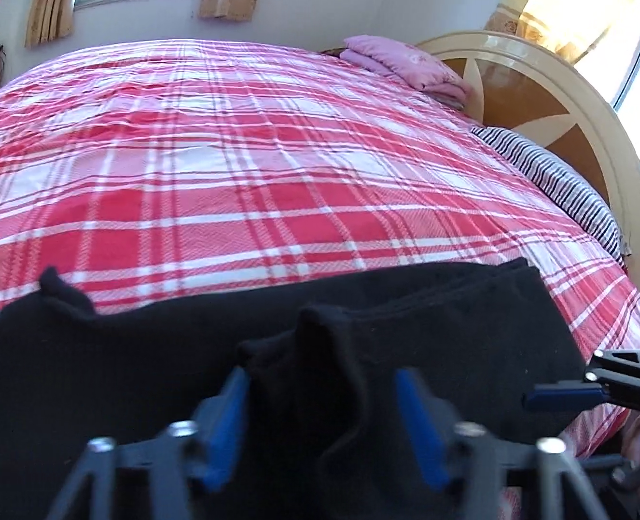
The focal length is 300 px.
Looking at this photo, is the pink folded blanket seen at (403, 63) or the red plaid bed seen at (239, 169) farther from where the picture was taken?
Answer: pink folded blanket
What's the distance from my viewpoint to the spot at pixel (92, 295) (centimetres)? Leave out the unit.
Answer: 11
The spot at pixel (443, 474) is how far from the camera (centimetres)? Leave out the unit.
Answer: 6
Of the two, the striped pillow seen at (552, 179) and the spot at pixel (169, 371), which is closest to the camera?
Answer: spot at pixel (169, 371)
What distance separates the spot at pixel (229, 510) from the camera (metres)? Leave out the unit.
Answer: 0.07
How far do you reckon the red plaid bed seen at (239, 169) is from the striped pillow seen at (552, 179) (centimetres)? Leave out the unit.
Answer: 80
